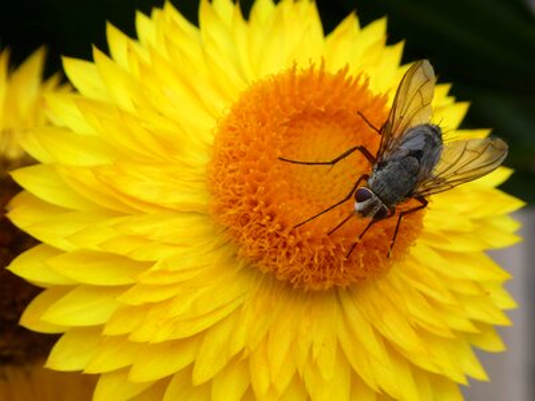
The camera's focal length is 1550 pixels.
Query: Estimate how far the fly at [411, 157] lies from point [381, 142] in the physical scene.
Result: 0.4 cm or so.
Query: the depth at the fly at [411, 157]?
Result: 11.9 cm.
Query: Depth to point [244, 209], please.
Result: About 11.9 cm from the camera.
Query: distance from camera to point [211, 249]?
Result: 12.0 cm.
